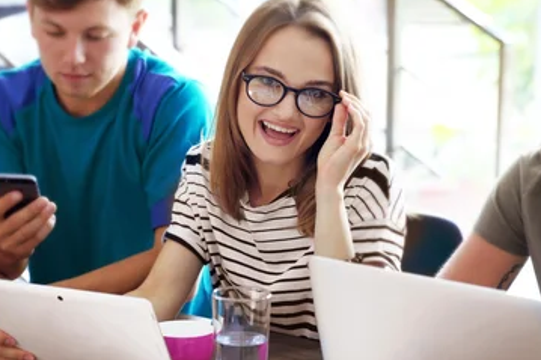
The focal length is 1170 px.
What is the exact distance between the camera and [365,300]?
128 centimetres

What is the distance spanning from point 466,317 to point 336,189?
622mm

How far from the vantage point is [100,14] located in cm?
215

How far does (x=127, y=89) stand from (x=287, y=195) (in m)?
0.52

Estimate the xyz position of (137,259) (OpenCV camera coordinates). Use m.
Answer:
(-0.24, 0.14, 2.10)

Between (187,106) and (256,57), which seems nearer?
(256,57)

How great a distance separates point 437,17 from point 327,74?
291cm

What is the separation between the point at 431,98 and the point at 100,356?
333 cm

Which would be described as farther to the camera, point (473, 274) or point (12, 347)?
point (473, 274)

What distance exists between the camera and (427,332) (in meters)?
1.23

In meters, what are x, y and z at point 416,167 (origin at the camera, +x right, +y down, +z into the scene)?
(0.60, -0.05, 4.81)

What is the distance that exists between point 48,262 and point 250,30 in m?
0.72

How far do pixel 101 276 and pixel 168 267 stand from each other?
0.20 meters

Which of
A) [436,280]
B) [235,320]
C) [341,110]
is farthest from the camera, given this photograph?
[341,110]

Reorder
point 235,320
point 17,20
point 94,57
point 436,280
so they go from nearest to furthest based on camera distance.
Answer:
point 436,280 → point 235,320 → point 94,57 → point 17,20

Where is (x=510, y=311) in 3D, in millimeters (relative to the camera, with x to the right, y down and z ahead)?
(235, 129, 1153)

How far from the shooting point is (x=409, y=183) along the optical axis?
4787 mm

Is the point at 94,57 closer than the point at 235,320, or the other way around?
the point at 235,320

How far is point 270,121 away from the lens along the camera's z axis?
1845mm

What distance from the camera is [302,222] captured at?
189 centimetres

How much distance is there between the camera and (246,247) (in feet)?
6.37

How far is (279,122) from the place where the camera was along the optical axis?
184 cm

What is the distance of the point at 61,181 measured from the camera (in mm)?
2353
